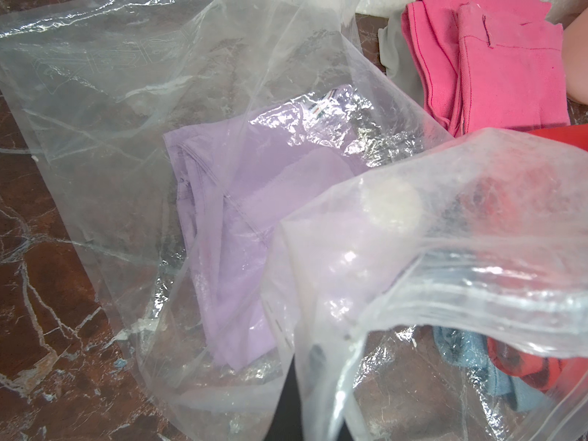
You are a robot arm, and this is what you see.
Q1. If I'm looking through this camera, how far away is the surface at (370,366) (centimeters)?
A1. about 27.7 centimeters

Q2. Which of these is closer to the viewer: the surface at (228,98) or the surface at (20,239)?
A2. the surface at (20,239)

Q3. How far off is the surface at (489,110) from whoever took this picture (centimeters)?
A3. about 31.0 centimeters

Q4. the surface at (369,49) further than 55 centimeters from cam
Write 1 for yes and 0 for no.
A4. 0

Q5. Does the surface at (18,425) fall at a range of less than 40 centimeters from the camera? Write 1 for yes and 0 for no.
A5. 1

